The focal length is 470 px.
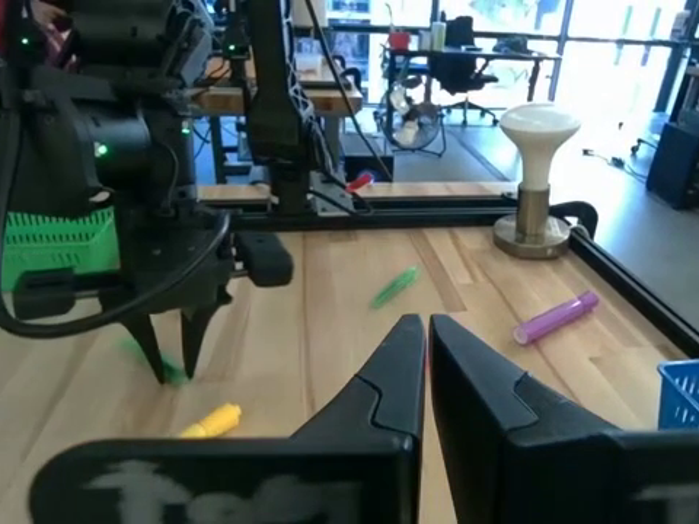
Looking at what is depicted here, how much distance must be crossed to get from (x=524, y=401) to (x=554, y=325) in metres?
0.418

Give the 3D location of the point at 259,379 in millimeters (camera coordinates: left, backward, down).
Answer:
(72, -396, 96)

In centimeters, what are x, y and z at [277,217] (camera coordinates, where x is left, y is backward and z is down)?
(9.4, -64.1, -5.9)

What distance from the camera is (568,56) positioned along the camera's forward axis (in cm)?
394.0

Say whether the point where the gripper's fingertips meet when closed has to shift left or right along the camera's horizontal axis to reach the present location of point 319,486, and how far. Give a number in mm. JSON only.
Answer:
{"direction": "left", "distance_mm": 22}

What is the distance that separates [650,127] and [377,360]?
4.594m

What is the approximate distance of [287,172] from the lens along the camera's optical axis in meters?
0.617

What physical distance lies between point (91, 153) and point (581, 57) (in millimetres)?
4601

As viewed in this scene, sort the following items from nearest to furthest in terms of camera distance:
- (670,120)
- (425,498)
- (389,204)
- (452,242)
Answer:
(425,498) → (452,242) → (389,204) → (670,120)

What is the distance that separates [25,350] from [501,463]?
0.476m

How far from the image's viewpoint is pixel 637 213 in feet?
9.170

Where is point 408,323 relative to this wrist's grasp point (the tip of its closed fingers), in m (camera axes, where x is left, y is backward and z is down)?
(0.008, 0.011, -0.005)

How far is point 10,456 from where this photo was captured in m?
0.333

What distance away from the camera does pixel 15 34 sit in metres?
0.265

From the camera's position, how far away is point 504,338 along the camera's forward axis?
442mm

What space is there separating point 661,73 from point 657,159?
4.629 ft

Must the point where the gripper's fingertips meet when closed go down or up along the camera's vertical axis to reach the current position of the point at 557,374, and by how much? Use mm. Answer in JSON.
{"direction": "down", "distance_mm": 80}

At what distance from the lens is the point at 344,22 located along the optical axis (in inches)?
145.70

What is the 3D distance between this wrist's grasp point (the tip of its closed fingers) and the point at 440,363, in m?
0.019

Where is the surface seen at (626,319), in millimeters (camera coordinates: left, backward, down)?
(-287, -466, 60)

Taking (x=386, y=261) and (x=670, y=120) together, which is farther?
(x=670, y=120)

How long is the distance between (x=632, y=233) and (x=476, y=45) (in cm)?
200.3

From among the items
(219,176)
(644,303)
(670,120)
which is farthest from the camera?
(670,120)

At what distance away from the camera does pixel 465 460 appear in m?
0.077

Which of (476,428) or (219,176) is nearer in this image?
(476,428)

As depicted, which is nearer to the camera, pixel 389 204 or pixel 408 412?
pixel 408 412

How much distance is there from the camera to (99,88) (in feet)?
0.921
